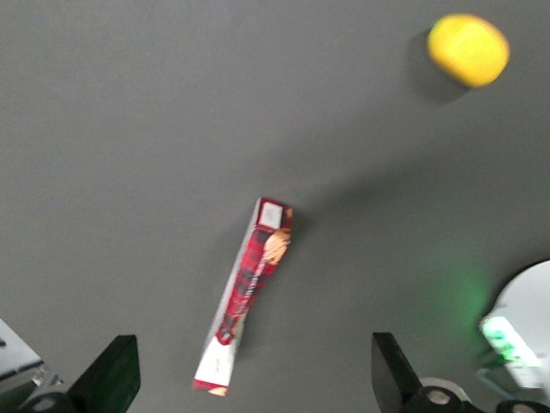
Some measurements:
From the camera's point of view, is the red cookie box near [246, 292] more than 80 cm away? Answer in JSON. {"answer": false}
How far is the spot at pixel [485, 387] from where the picture was taken? Use centimetres. Answer in JSON. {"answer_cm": 62.0}
nearer the camera? the spot at pixel [104, 108] or the spot at pixel [37, 248]
Answer in JSON. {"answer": "spot at pixel [104, 108]"}
Is the spot at pixel [392, 65] nearer than 80 cm to the camera or not? Answer in JSON. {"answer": true}
